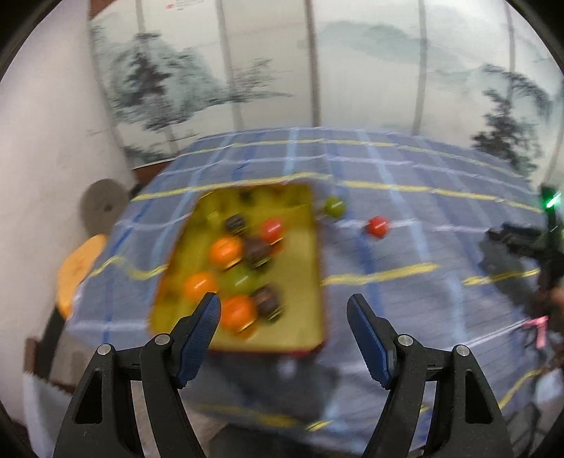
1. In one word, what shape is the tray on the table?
Rectangular
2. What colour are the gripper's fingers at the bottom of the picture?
Black
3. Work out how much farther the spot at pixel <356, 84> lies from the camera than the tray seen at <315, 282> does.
471 mm
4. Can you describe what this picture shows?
A black gripper reaches over a table with a checked cloth, where a yellow tray holds several round, fruit-like items and two more lie beside it.
